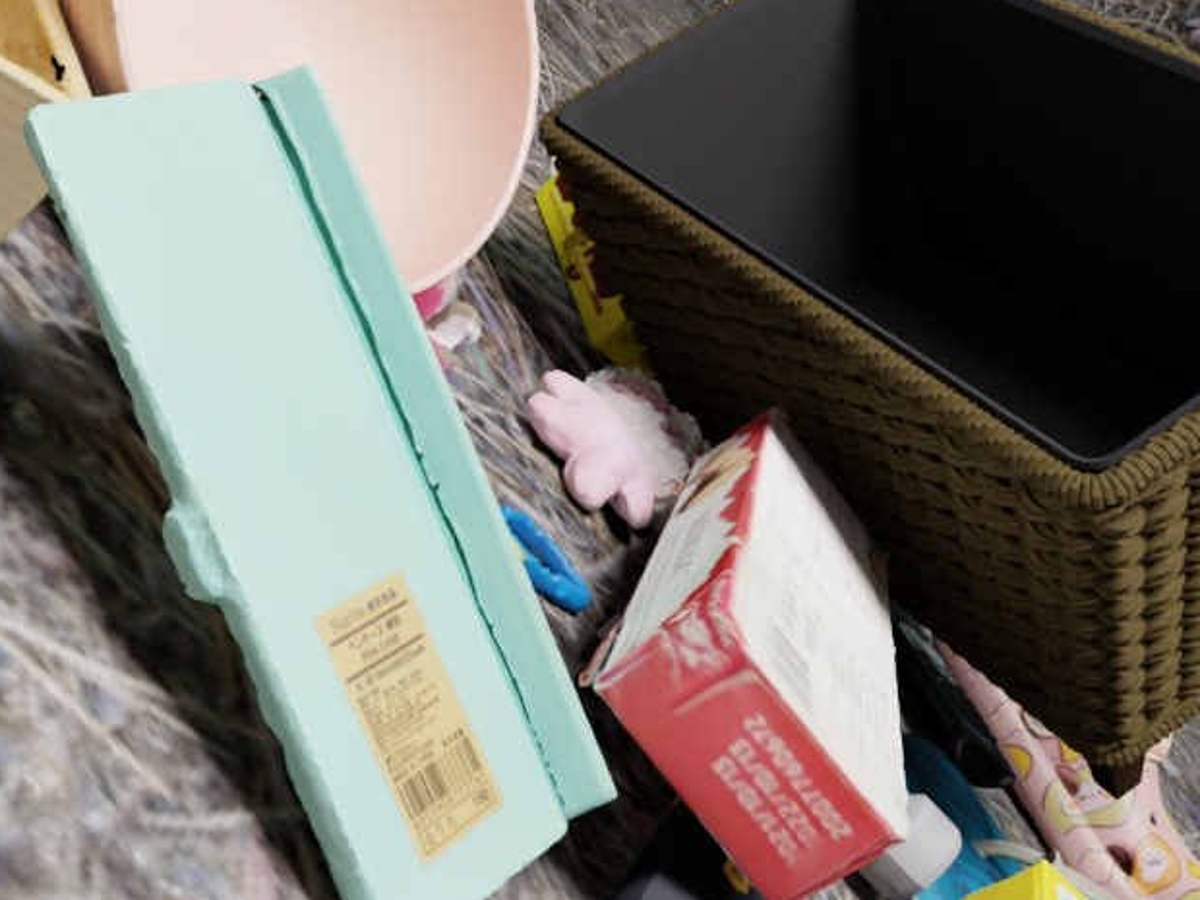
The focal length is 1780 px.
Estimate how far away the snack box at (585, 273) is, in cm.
88.2
